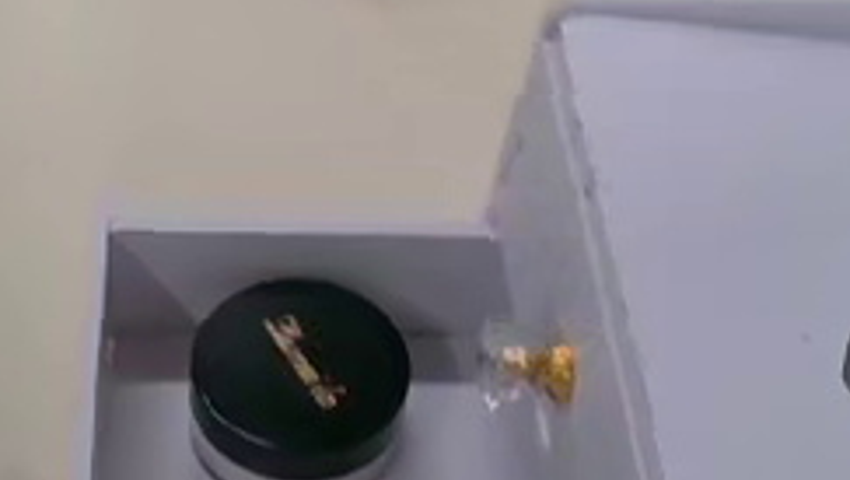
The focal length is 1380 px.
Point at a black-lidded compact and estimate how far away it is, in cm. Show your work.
Pixel: (302, 369)
Opposite edges: (194, 394), (407, 394)
Span in pixels = 407 - 194 = 213 px
Actual span: about 4.9 cm
Depth = focal length * actual span / span in pixels = 1380 * 4.9 / 213 = 31.7 cm
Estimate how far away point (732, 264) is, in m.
0.254
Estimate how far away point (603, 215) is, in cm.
26.1
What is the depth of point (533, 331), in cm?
29.4
